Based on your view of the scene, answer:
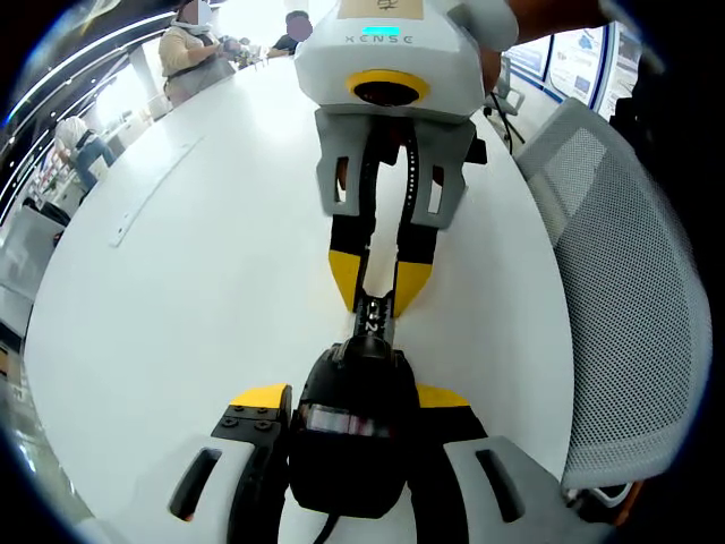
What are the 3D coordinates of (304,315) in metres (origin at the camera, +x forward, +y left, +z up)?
(0.177, 0.040, -0.027)

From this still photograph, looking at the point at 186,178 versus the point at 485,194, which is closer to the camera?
the point at 485,194

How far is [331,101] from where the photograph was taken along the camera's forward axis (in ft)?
0.28

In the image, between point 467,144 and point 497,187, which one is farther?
point 497,187

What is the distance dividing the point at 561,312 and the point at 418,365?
0.508 ft

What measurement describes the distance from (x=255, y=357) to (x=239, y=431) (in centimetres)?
10.2

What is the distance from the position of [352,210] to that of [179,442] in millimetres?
222

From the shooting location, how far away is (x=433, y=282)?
0.616 ft

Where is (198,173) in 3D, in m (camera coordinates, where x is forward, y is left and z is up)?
(0.293, 0.249, 0.166)

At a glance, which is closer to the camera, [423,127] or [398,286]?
[423,127]

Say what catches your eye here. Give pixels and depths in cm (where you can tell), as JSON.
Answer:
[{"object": "grey mesh chair", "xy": [634, 285]}, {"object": "black tape measure", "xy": [346, 443], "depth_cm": 6.5}]

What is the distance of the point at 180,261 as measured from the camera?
209mm

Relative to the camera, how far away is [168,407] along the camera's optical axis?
0.444ft

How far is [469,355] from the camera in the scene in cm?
15.8

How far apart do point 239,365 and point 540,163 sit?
0.45 metres

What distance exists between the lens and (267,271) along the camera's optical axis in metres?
0.20

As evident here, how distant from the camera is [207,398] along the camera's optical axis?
0.471 ft

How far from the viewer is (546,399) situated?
0.13m
